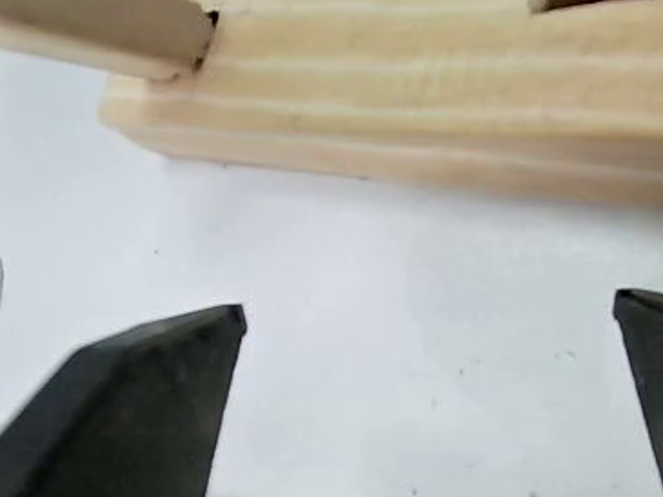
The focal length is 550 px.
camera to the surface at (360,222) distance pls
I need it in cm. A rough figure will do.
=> 15 centimetres.
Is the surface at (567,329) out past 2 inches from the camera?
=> Yes.
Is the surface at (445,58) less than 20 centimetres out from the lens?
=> Yes.
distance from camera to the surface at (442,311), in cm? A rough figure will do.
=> 13 centimetres.
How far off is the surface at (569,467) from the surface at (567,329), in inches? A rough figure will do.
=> 1 inch.
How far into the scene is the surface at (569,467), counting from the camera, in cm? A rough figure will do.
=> 10 centimetres.
